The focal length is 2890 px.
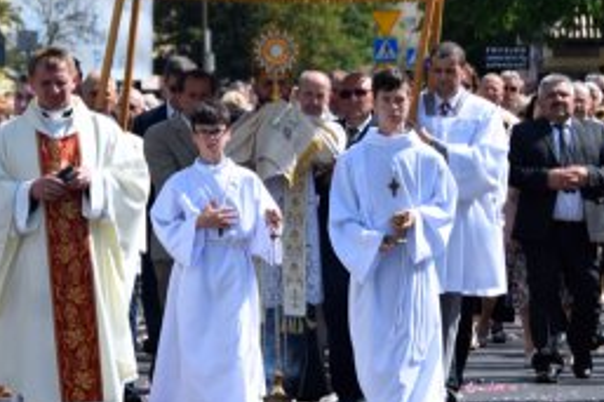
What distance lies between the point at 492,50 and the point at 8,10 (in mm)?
29554

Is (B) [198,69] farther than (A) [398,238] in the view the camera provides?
Yes

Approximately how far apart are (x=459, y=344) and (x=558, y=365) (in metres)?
2.43

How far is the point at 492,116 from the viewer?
1753cm

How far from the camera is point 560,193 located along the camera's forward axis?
63.8 ft

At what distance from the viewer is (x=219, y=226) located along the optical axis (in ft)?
49.2

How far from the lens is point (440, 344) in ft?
48.5

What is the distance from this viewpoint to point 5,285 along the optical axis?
14.1 m

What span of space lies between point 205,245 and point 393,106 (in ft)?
4.05

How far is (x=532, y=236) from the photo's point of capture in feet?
63.5

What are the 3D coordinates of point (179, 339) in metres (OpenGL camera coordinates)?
(-0.63, -0.72, -15.02)

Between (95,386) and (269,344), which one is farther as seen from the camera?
(269,344)

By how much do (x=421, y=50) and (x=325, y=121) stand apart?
30.3 inches

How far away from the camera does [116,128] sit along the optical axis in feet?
46.3

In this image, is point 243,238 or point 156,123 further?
point 156,123

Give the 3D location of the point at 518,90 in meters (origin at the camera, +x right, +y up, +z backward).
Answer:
(1.84, 0.94, -24.58)

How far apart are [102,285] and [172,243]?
1113 mm

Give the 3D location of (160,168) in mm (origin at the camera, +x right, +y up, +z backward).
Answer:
(-864, 202, -17713)

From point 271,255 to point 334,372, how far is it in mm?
1781

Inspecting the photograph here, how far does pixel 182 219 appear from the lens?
15.1 m

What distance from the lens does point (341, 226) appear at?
584 inches
